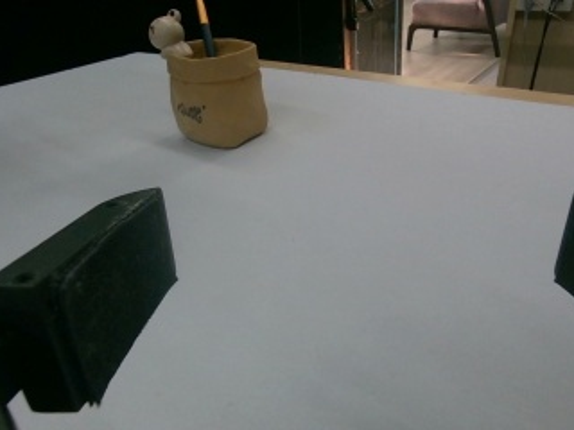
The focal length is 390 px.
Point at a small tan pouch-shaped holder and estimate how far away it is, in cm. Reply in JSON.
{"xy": [216, 85], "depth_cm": 30.6}
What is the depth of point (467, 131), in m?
0.34
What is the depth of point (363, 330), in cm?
17.4
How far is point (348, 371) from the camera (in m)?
0.16
